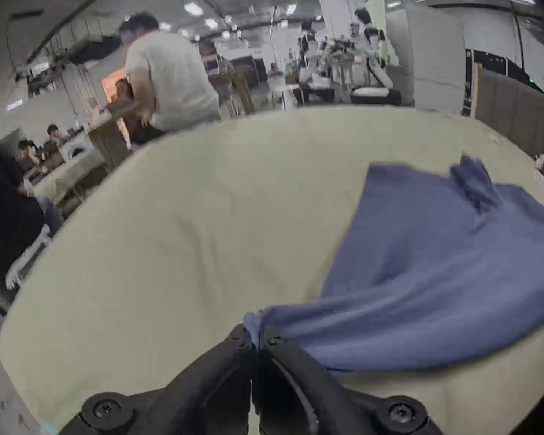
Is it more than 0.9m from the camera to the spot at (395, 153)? no
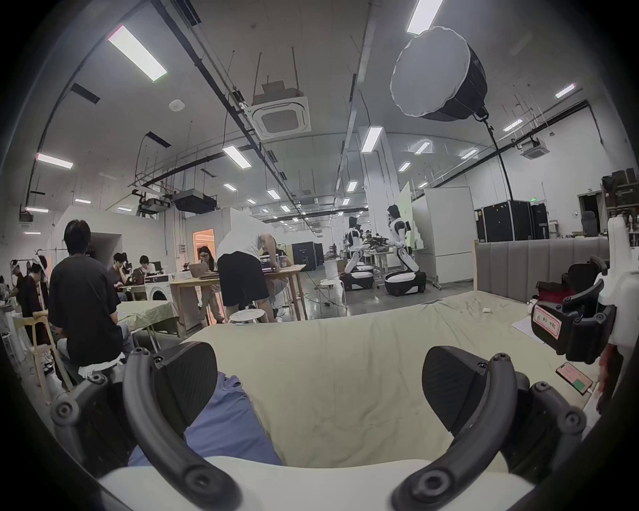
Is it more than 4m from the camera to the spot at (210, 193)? yes
